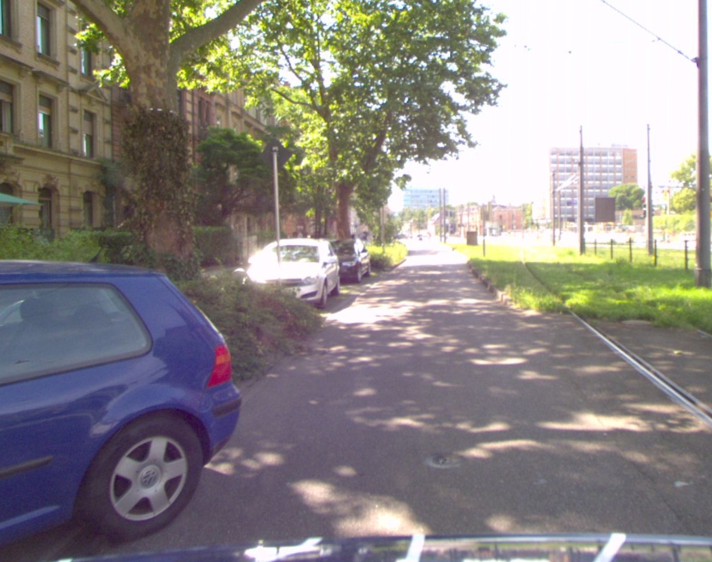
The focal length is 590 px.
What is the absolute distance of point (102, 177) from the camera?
29.4 metres

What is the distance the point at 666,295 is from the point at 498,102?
14913mm

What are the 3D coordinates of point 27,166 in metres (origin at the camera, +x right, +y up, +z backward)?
(-12.52, 4.53, -24.38)

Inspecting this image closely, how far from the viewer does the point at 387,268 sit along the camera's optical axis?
25.9 meters

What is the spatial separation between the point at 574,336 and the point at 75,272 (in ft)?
45.0

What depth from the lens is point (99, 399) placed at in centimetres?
313

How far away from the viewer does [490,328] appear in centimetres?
1010

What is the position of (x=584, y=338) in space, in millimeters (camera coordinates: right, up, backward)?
(3562, -874, -8761)

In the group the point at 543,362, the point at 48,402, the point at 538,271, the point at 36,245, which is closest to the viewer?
the point at 48,402

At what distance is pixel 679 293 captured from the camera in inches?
495

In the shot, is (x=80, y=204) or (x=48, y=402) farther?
(x=80, y=204)

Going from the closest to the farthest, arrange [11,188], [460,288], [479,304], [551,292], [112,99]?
[479,304] → [551,292] → [460,288] → [11,188] → [112,99]

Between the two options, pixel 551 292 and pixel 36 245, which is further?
pixel 36 245

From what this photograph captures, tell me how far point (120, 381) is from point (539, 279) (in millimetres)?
16669

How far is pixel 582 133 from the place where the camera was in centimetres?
3092

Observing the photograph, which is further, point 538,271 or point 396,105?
point 396,105

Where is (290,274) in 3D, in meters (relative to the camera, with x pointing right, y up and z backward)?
(-1.28, 0.17, -12.94)

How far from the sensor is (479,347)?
852 cm

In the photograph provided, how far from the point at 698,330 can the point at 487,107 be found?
671 inches

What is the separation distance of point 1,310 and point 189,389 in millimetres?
996

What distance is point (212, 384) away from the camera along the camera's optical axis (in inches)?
142

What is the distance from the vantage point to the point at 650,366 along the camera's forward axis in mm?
6797

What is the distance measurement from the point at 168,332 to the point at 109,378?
375mm
